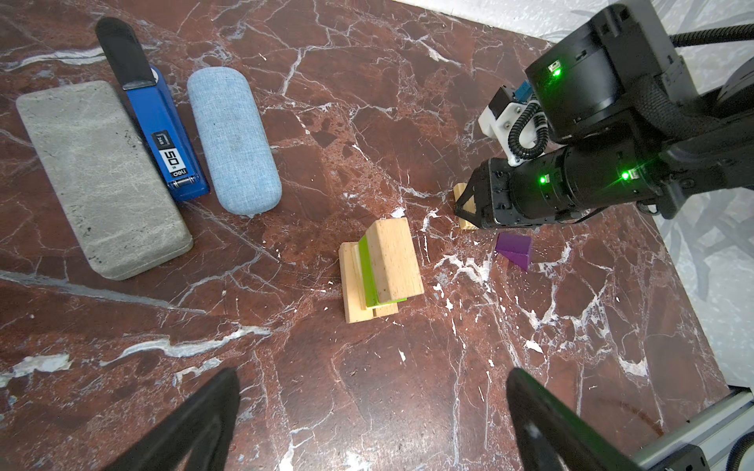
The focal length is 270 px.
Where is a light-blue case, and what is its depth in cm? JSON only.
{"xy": [235, 142], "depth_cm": 25.9}
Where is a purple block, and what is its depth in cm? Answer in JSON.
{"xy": [515, 248], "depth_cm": 36.5}
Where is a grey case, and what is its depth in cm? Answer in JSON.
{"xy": [102, 175], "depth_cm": 21.9}
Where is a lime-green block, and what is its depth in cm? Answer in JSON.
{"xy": [367, 277], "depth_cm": 23.9}
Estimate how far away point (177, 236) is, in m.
0.226
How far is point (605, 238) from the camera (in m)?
0.465
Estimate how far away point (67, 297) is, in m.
0.217
